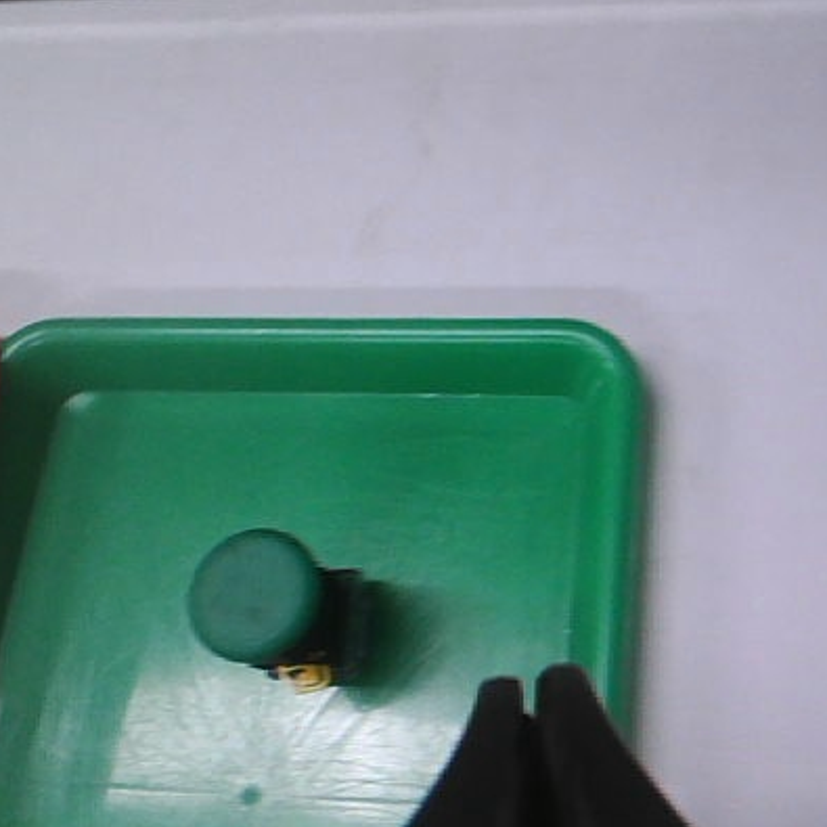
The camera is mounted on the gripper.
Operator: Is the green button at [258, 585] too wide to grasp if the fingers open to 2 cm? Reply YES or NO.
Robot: YES.
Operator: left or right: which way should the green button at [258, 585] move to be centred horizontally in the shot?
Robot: Right.
